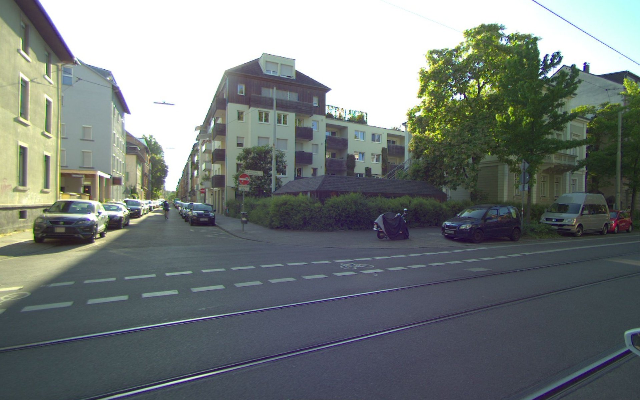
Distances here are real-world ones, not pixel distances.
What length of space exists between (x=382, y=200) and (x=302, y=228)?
189 inches

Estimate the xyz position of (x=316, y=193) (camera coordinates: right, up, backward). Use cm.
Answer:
(-17, 36, -1761)

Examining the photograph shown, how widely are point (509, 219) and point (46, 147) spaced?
24.6m

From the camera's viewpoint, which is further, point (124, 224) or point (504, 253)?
point (124, 224)

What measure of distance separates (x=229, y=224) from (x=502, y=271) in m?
15.6

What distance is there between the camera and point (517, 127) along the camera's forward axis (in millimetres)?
17753

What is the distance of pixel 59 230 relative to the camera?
38.5 feet

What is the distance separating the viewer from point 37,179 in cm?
1741

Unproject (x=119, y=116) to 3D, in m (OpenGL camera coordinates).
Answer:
(-27.15, 10.91, -44.70)

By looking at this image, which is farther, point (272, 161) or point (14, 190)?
point (272, 161)

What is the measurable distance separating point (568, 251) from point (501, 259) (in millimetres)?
3450

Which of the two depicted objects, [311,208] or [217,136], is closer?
[311,208]

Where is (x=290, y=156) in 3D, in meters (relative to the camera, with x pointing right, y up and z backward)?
(-3.43, 4.78, -37.94)

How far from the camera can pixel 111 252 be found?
29.8ft

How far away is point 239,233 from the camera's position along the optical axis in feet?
50.8

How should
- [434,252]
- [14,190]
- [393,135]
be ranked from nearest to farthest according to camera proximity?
[434,252]
[14,190]
[393,135]

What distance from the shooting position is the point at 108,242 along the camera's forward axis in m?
11.1

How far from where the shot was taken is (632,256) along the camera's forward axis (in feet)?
31.9

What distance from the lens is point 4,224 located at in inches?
545

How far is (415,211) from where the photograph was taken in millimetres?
19107

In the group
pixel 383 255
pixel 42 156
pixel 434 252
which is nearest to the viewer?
pixel 383 255

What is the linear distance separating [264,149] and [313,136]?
11.3 m

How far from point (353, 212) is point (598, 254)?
9.72 meters
